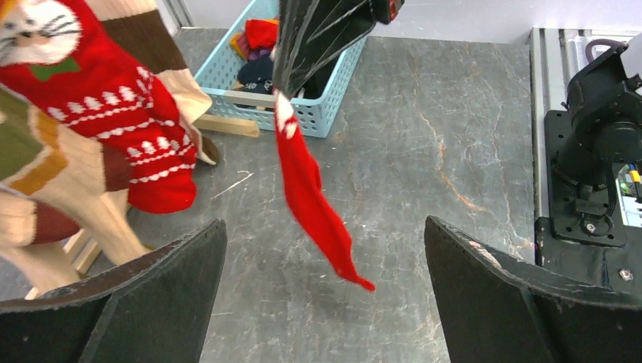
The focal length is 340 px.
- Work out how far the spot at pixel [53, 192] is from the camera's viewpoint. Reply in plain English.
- The depth at the spot at pixel [53, 192] is 26.0 centimetres.
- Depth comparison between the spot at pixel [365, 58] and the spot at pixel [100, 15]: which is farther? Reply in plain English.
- Of the spot at pixel [365, 58] and the spot at pixel [100, 15], the one with the larger depth is the spot at pixel [365, 58].
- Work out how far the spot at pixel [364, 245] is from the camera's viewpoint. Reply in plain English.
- The estimated depth of the spot at pixel [364, 245] from the camera is 40.9 centimetres.
